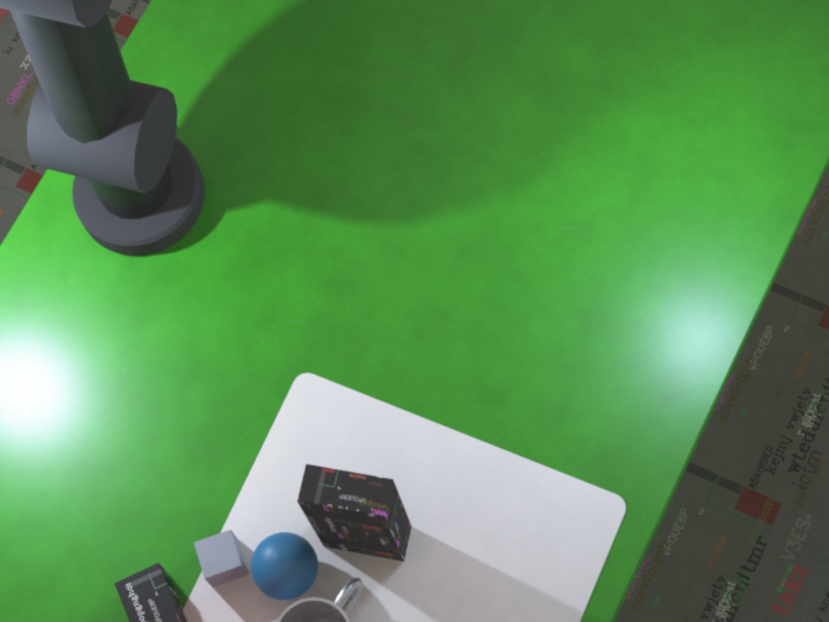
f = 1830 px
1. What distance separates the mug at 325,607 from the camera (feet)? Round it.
About 6 ft
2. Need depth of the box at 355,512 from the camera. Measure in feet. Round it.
About 5 ft
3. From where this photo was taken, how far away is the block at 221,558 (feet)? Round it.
About 6 ft
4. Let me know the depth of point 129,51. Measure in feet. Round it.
About 7 ft
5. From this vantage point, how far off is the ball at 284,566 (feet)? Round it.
About 6 ft
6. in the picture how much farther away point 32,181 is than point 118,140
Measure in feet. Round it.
About 4 ft
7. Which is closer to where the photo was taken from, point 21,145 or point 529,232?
Point 529,232
